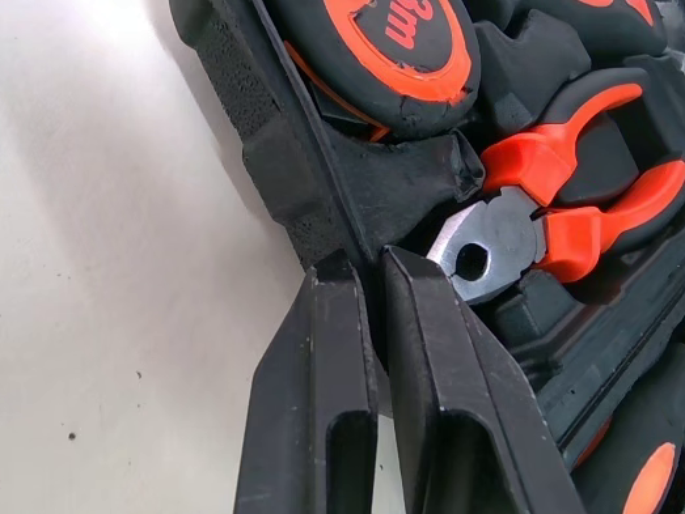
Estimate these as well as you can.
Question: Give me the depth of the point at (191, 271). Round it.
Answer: 0.11 m.

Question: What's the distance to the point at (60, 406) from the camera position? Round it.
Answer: 0.10 m.

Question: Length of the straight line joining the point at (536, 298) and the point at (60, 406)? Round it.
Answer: 0.11 m.

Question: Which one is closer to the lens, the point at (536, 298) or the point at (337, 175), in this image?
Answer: The point at (337, 175).

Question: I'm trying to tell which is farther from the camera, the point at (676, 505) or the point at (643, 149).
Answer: The point at (643, 149).

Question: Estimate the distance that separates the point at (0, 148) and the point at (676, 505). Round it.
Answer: 0.19 m.

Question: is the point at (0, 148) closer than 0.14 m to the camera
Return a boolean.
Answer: True

